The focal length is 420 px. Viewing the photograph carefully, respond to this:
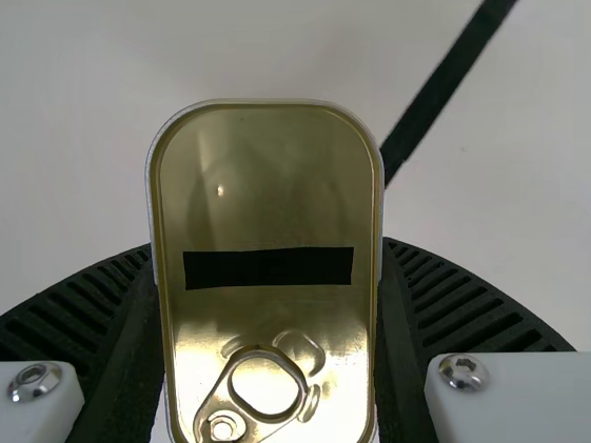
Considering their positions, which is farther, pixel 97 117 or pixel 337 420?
pixel 97 117

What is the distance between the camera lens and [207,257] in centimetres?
9.9

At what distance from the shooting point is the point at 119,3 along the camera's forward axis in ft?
0.79

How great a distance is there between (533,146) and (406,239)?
0.11 m

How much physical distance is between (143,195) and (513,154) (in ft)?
0.78

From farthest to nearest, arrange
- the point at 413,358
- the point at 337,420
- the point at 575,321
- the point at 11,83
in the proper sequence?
the point at 575,321
the point at 11,83
the point at 337,420
the point at 413,358

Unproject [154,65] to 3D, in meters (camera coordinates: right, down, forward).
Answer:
(-0.083, -0.092, 0.244)

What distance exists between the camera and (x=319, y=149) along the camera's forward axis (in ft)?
0.32

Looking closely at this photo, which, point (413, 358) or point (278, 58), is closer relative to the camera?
point (413, 358)

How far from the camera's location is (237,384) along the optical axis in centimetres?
10.2

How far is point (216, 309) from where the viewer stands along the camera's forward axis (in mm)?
100

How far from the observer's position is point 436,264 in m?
0.10

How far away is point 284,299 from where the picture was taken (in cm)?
10.0

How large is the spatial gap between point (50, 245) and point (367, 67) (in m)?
0.22

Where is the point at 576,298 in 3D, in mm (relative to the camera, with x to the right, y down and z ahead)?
(195, 53, 280)

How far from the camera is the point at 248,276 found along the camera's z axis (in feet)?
0.33

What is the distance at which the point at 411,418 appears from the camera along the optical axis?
0.06 metres

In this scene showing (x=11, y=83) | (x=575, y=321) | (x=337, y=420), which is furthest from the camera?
(x=575, y=321)

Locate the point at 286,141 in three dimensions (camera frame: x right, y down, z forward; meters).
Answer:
(-0.002, -0.019, 0.096)

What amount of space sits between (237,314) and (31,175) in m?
0.20

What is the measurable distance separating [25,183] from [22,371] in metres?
0.22

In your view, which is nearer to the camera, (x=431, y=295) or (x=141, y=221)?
(x=431, y=295)

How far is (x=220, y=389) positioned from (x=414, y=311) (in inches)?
2.01
